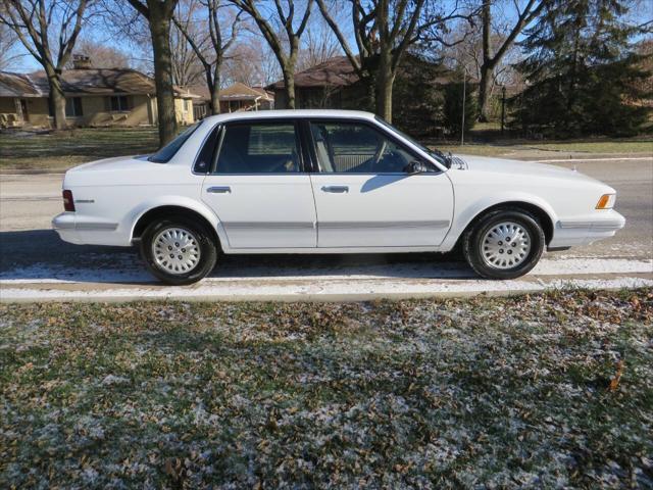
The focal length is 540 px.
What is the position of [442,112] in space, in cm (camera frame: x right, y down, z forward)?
(515, -588, 2398)

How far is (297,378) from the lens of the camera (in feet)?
10.5

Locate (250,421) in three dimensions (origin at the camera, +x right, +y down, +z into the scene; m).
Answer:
(-0.40, 0.92, 2.80)

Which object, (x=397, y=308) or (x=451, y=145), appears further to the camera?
(x=451, y=145)

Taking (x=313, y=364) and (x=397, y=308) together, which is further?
(x=397, y=308)

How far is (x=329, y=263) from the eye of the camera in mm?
5547

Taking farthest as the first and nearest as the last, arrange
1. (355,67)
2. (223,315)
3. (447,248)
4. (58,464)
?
(355,67) → (447,248) → (223,315) → (58,464)

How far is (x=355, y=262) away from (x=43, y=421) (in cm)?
334

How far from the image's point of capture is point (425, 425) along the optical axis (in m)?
2.75

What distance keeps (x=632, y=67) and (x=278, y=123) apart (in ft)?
74.9

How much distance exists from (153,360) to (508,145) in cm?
1994

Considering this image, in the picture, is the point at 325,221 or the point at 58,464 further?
the point at 325,221

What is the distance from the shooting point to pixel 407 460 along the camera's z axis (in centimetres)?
249

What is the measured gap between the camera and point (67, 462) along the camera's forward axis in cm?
251

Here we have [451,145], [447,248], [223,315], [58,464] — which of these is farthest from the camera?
[451,145]

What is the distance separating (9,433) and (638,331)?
3.92 meters

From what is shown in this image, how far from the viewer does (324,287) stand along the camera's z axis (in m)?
4.78

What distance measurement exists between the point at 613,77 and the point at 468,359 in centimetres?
2357

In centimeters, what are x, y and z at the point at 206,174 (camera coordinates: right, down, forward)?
(-106, -63, 477)

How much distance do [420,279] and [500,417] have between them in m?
2.26

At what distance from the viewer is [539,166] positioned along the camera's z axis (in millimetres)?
5492

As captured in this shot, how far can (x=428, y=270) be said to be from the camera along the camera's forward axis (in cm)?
527

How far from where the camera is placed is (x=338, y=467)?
8.10ft
